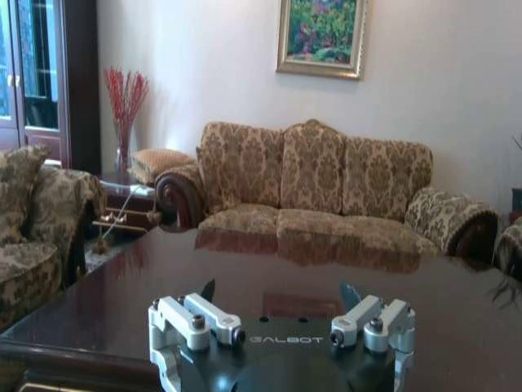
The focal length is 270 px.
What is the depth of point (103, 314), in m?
0.701
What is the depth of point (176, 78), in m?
2.659
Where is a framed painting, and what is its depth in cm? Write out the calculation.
Pixel: (321, 32)
Edges: (279, 33), (363, 39)
Span in pixels = √((363 − 279)² + (39 − 33)²) = 84 px
Actual span ≈ 79.0 cm
Distance from the camera = focal length × actual span ÷ span in pixels = 270 × 79.0 ÷ 84 = 253.9 cm
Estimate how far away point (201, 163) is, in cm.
197.4
